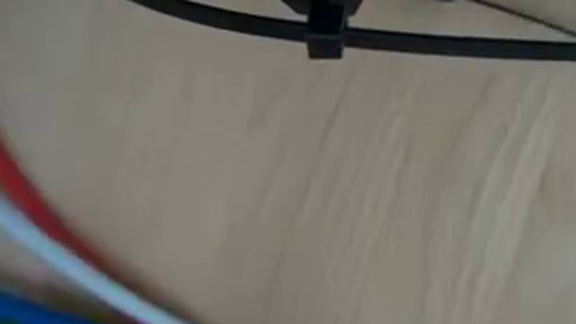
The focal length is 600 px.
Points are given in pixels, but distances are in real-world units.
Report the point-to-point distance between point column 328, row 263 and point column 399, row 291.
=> 24 mm.
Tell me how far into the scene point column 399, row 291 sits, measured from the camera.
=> 181 mm.
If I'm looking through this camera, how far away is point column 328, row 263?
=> 177 mm.
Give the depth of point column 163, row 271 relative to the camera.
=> 175 mm.
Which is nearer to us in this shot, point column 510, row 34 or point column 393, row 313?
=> Point column 510, row 34.
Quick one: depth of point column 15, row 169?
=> 164 mm.
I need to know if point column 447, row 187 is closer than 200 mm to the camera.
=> Yes.
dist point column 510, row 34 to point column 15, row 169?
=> 135 mm.
